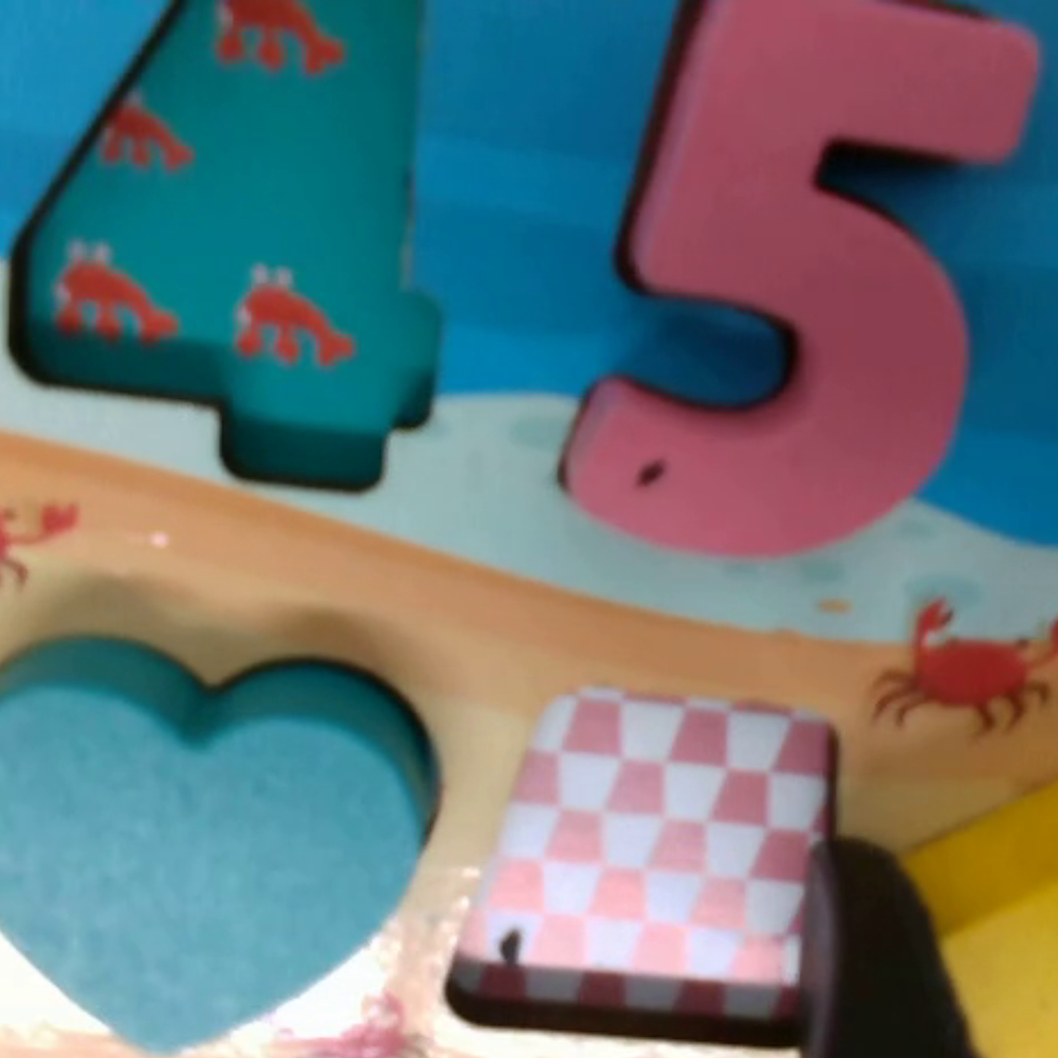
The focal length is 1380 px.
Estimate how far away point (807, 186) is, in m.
0.093
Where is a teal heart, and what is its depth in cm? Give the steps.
Location: (177, 835)
Edge pixels: (35, 653), (342, 960)
Apparent span = sqrt((342 - 35)^2 + (960 - 653)^2) = 434 px
Actual span: about 3.5 cm
Depth = focal length * actual span / apparent span = 1380 * 3.5 / 434 = 11.1 cm
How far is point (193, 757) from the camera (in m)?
0.106
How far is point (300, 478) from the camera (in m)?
0.107
